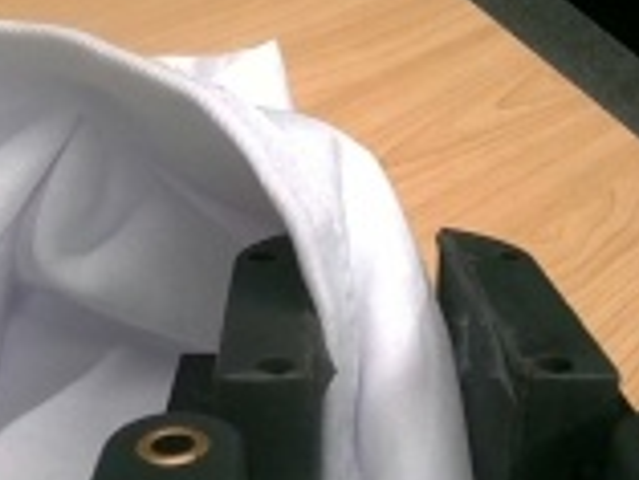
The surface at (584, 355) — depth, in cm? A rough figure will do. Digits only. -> 8
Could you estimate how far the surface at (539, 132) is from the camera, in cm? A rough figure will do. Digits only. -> 38
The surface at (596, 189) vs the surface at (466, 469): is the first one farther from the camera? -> Yep
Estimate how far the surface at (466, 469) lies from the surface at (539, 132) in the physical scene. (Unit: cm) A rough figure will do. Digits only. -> 31
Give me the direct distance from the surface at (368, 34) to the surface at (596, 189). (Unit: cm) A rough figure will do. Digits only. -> 12
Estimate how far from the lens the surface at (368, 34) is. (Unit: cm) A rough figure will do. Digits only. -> 40
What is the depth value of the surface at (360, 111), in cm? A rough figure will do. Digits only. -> 37
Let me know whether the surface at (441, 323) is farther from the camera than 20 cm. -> Nope
